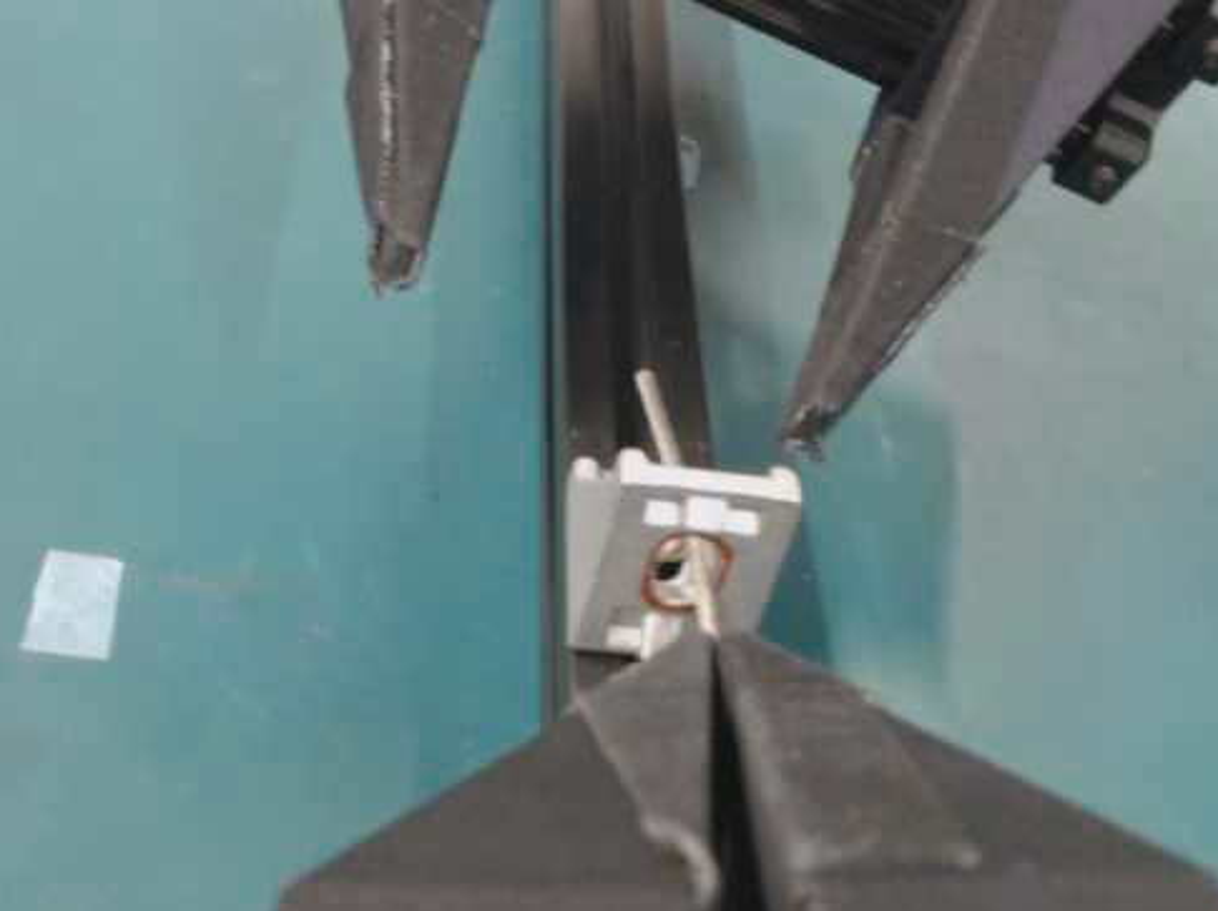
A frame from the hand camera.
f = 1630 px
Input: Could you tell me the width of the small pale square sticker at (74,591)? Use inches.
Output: Probably around 0.4 in.
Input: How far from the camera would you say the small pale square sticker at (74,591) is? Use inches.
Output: It's 8.6 in away.
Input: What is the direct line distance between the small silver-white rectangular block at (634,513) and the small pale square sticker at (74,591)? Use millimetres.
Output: About 92 mm apart.
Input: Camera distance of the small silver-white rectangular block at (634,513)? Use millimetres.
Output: The depth is 167 mm.
